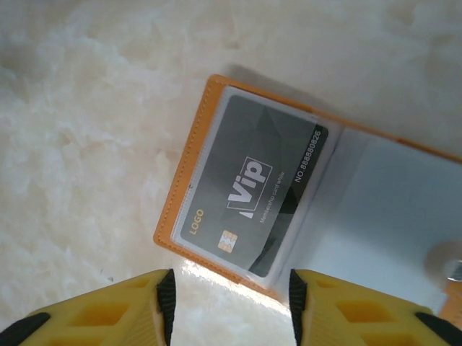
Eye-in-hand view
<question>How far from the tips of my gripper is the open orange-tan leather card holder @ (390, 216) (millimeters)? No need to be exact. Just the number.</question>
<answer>78</answer>
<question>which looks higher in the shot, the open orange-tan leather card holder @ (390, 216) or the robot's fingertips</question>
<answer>the open orange-tan leather card holder @ (390, 216)</answer>
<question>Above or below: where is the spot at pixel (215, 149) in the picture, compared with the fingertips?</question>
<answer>above</answer>
